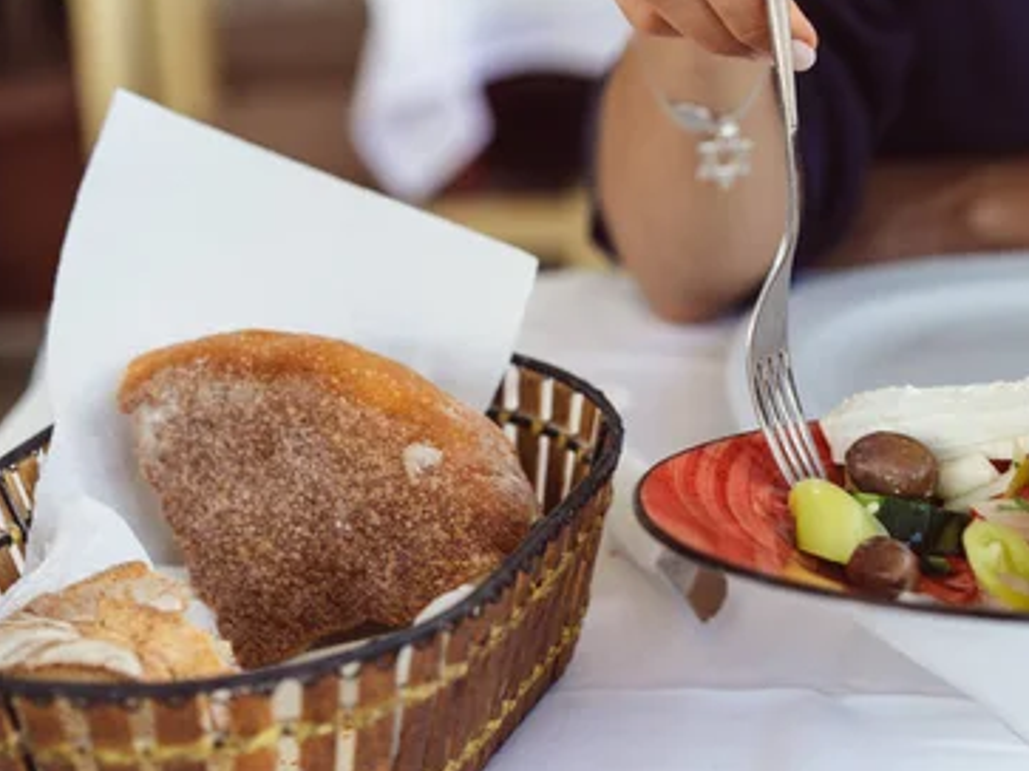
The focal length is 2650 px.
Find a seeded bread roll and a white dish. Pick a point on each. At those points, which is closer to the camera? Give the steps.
Seeded bread roll: pixel (318, 486), depth ≈ 72.1 cm
White dish: pixel (1016, 316), depth ≈ 100.4 cm
Depths: 72.1 < 100.4
Answer: seeded bread roll
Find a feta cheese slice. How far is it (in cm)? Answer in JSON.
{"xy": [968, 412], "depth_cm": 73.4}
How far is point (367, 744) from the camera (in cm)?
64.9
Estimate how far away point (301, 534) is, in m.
0.718
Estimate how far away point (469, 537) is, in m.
0.714
